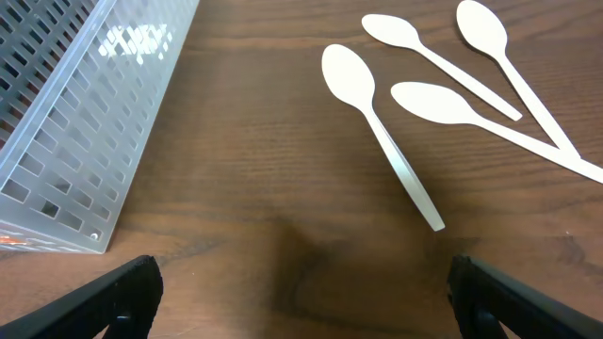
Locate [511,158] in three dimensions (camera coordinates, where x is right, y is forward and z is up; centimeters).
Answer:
(14.7, 20.9, 0.7)

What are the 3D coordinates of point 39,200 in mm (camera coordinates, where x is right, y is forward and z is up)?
(-127, 148, -16)

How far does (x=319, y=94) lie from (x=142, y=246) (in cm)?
17.2

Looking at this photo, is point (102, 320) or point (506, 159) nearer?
point (102, 320)

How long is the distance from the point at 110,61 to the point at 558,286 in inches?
11.71

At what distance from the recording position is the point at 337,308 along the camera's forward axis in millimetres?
171

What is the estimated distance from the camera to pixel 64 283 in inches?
7.43

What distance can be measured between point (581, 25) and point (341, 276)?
0.31 meters

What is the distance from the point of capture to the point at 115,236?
7.94 inches

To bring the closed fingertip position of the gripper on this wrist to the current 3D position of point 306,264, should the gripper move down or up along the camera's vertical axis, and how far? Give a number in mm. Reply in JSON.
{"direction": "down", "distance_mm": 23}

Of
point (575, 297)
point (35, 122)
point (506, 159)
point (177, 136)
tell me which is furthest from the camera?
point (177, 136)

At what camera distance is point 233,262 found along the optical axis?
18.8 centimetres

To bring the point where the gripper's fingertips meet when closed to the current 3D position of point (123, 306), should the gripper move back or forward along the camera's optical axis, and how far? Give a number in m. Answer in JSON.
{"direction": "back", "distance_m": 0.018}

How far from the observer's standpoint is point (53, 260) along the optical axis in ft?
0.65

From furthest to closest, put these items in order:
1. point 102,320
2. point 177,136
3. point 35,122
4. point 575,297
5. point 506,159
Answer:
point 177,136 → point 506,159 → point 575,297 → point 35,122 → point 102,320

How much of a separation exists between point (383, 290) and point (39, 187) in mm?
187

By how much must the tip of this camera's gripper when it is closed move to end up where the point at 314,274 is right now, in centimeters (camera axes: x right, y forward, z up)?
(0.9, 8.6, -2.8)

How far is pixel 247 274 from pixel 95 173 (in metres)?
0.11

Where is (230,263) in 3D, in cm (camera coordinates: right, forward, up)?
(-4.2, 18.8, -5.9)

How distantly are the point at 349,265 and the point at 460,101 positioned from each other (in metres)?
0.16

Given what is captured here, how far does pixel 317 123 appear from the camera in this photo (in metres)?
0.24

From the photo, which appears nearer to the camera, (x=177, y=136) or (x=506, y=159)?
(x=506, y=159)

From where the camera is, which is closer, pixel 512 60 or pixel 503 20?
pixel 512 60

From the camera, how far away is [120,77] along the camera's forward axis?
20.5cm

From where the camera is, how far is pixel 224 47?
29.2 centimetres

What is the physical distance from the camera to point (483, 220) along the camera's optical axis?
0.621 feet

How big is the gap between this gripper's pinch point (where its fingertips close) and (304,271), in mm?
92
